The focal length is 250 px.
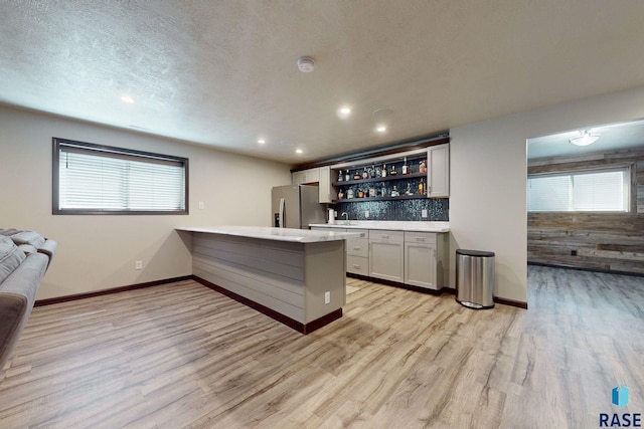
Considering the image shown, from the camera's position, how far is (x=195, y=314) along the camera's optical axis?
111 inches

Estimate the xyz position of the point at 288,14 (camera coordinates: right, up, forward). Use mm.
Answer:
(-209, 1244, 1522)

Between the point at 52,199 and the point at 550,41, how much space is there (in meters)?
5.39

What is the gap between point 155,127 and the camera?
137 inches

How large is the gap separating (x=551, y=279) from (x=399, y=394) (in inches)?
174

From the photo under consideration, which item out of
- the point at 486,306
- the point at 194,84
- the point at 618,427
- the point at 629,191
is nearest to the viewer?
the point at 618,427

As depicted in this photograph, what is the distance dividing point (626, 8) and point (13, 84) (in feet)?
16.0

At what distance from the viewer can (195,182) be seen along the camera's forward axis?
14.4ft

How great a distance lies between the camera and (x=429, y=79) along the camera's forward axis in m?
2.26

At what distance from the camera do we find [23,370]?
5.94 feet

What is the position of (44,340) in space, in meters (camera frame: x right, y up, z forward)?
(-2.55, -1.16, 2.25)

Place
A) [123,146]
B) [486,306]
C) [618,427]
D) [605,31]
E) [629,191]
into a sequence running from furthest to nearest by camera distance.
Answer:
[629,191] > [123,146] > [486,306] > [605,31] > [618,427]

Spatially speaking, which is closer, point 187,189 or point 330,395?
point 330,395

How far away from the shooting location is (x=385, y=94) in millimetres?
2561

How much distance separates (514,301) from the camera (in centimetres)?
305

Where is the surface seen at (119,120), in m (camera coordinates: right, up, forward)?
(-2.68, 1.25, 3.24)

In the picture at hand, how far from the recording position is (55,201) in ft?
10.4

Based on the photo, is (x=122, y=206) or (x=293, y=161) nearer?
(x=122, y=206)

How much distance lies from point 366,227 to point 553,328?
2483 mm

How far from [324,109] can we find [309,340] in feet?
8.20

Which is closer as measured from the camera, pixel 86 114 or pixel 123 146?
pixel 86 114

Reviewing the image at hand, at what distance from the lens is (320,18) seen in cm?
155

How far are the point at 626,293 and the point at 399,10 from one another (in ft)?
16.1
